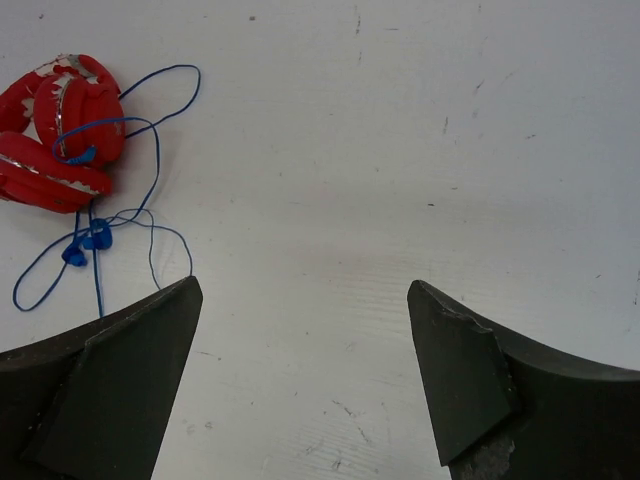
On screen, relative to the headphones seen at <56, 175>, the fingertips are lower.
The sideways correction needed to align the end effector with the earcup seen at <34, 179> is 22 cm to the left.
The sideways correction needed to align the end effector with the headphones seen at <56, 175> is 21 cm to the left.
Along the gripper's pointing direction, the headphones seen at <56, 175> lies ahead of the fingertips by 16 cm.
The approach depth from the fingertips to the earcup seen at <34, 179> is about 15 cm.
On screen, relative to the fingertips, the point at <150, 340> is lower.
